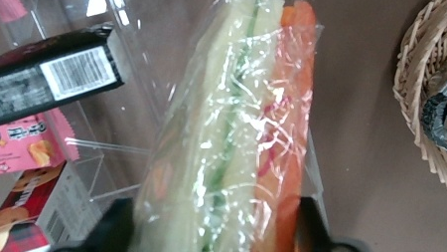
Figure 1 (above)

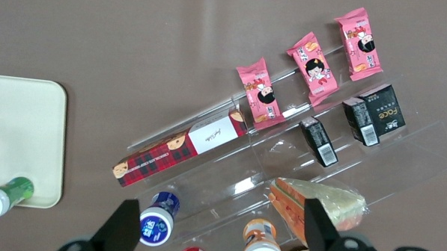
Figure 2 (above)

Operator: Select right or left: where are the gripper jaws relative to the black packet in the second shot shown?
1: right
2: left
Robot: 2
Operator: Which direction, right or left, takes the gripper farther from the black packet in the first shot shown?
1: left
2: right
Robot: 2
